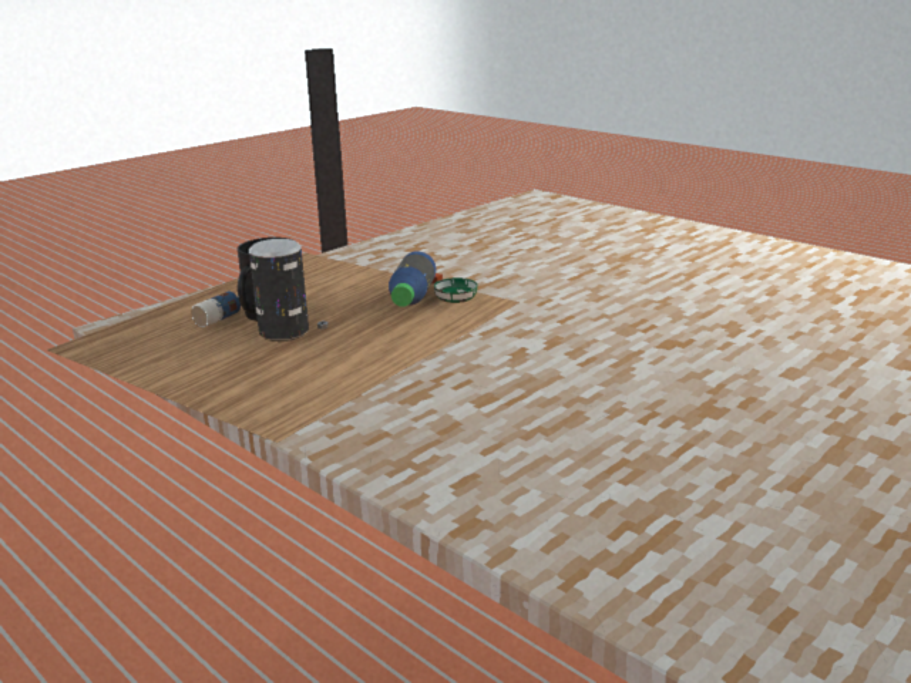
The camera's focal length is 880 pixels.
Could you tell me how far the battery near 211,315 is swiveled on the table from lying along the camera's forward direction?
approx. 33 deg
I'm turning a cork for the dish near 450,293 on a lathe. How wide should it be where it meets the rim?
approx. 6 cm
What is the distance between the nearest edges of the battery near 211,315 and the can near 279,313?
approx. 6 cm
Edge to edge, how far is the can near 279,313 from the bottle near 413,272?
approx. 12 cm
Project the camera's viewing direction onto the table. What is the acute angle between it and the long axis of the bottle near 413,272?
approx. 10 deg
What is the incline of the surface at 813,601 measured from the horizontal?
approx. 0 deg
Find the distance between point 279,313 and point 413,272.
approx. 21 cm
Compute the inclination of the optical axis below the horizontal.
approx. 24 deg
